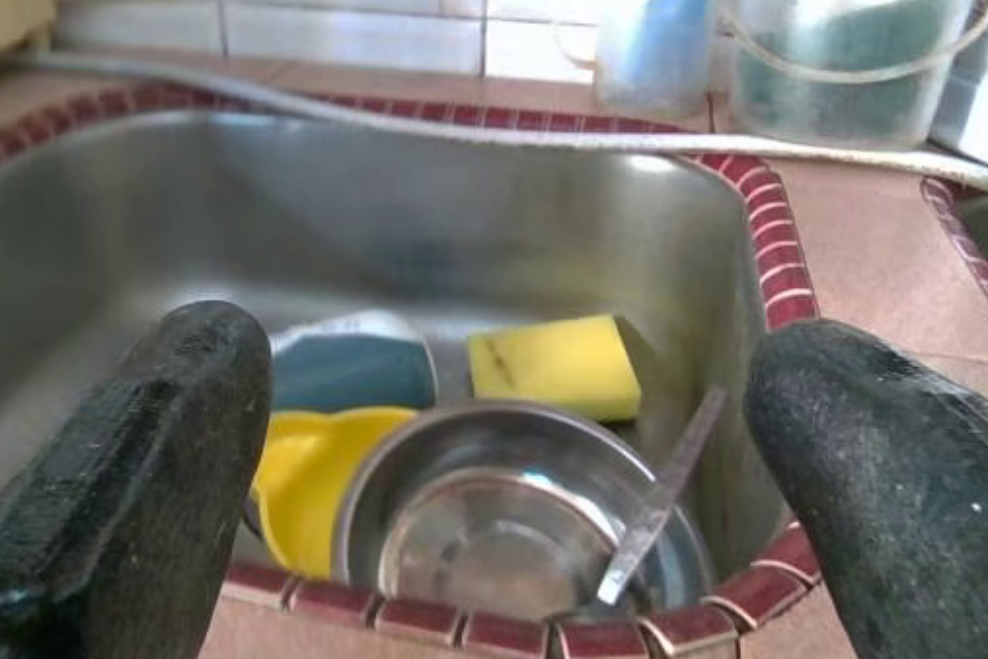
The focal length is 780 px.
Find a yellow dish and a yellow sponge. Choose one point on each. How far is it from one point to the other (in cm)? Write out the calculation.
Yellow dish: pixel (308, 474), depth ≈ 35.8 cm
Yellow sponge: pixel (556, 369), depth ≈ 44.6 cm
Gap in the image plane ≈ 13.1 cm
Depth gap = 44.6 - 35.8 = 8.8 cm
Total distance = √(gap in the image plane² + depth gap²) = √(13.1² + 8.8²) = 15.8 cm
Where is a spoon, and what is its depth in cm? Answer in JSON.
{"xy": [659, 494], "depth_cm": 31.7}
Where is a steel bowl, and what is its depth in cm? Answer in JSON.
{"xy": [513, 525], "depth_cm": 32.8}
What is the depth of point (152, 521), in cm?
6.6
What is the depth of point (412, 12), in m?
0.510
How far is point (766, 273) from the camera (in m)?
0.307
